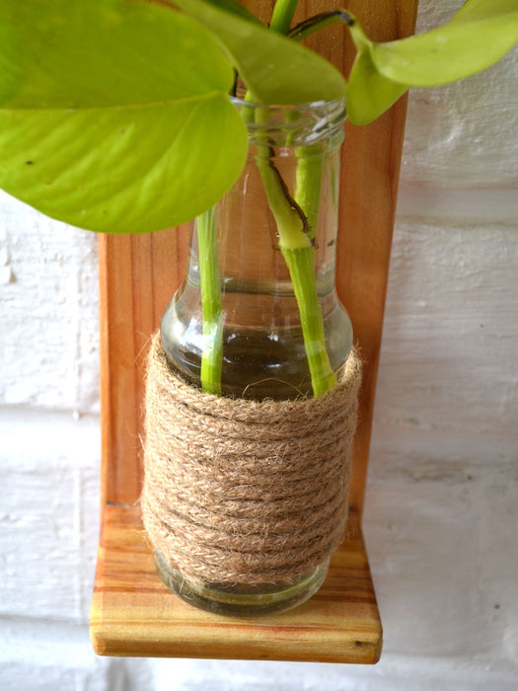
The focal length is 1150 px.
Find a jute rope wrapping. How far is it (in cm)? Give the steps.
Position in the image: (246, 478)
Endpoints: (145, 476), (348, 480)
Span in the image = √((348 − 145)² + (480 − 476)²) = 203 px
True span ≈ 6.7 cm
Depth = focal length × true span ÷ span in the image = 1150 × 6.7 ÷ 203 = 38.0 cm
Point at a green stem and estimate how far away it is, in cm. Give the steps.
Position in the image: (298, 269)
Endpoints: (259, 115), (328, 388)
Span in the image = √((328 − 259)² + (388 − 115)²) = 282 px
True span ≈ 8.5 cm
Depth = focal length × true span ÷ span in the image = 1150 × 8.5 ÷ 282 = 34.7 cm
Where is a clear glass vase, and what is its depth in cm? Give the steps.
Position in the image: (265, 300)
Endpoints: (230, 612), (289, 107)
Span in the image = √((289 − 230)² + (612 − 107)²) = 508 px
True span ≈ 16.3 cm
Depth = focal length × true span ÷ span in the image = 1150 × 16.3 ÷ 508 = 36.9 cm
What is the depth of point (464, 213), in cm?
43.1
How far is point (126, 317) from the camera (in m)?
0.43
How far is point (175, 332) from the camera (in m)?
0.38
